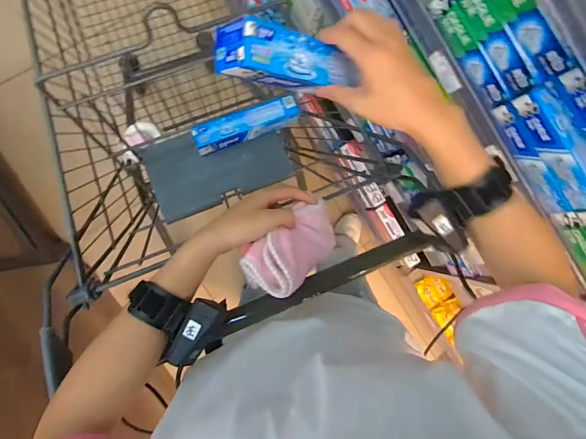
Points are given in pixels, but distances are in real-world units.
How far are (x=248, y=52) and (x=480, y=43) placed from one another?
1.445ft

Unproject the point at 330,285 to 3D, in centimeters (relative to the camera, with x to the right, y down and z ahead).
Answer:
(4.6, 8.1, 43.1)

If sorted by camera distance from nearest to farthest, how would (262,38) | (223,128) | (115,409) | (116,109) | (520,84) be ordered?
(262,38) < (115,409) < (520,84) < (223,128) < (116,109)

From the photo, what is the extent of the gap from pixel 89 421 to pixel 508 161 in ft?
2.305

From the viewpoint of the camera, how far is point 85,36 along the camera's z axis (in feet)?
2.863

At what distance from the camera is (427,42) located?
0.626 metres

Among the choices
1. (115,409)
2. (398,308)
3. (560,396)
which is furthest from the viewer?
(398,308)

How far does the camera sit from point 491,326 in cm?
30.7

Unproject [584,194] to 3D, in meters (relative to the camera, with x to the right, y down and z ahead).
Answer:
(0.449, -0.039, 0.546)

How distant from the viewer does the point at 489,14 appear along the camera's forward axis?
0.516 meters

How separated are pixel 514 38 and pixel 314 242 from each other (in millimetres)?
416

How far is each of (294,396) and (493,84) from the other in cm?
56.1

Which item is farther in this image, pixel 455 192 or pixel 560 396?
pixel 455 192

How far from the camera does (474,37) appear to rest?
1.814ft

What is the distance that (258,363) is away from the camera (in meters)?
0.342

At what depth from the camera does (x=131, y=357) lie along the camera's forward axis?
1.151ft

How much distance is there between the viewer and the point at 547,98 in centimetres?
51.9

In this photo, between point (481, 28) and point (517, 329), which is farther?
point (481, 28)

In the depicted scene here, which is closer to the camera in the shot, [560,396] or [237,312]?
[560,396]

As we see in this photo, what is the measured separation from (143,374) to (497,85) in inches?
25.12

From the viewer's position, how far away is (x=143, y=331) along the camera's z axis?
362mm

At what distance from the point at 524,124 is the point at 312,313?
0.448 m

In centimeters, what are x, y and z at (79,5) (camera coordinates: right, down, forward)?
(-51.0, -51.4, 84.7)
